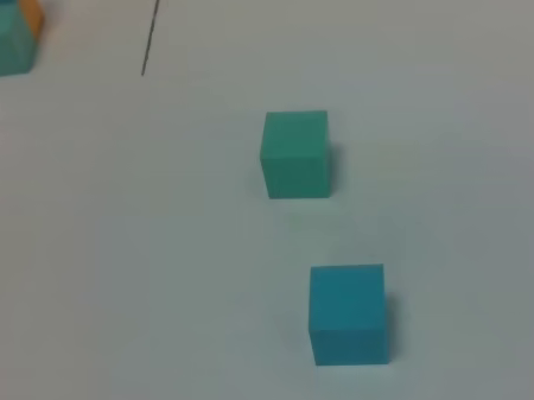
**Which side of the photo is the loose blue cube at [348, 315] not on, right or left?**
left

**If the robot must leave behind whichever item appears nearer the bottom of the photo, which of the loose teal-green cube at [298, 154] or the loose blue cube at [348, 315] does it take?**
the loose teal-green cube

